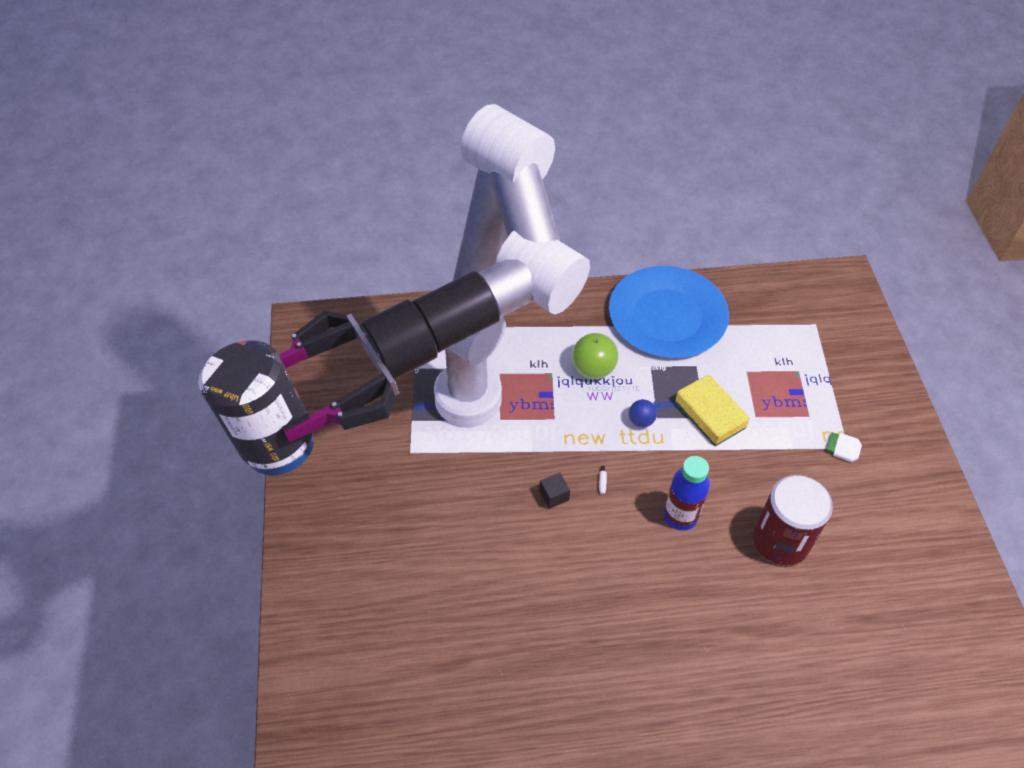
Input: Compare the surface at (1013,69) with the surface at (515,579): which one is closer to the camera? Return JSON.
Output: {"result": "surface at (515,579)"}
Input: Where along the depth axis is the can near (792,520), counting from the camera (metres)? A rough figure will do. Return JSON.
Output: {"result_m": 1.1}
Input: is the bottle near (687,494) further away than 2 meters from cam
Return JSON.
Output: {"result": false}
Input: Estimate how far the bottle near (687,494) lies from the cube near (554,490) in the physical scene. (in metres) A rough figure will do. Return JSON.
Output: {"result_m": 0.2}
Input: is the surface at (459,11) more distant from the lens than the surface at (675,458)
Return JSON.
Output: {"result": true}
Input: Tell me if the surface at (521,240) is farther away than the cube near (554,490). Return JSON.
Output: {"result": false}
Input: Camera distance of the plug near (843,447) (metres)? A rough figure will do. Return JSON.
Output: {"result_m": 1.3}
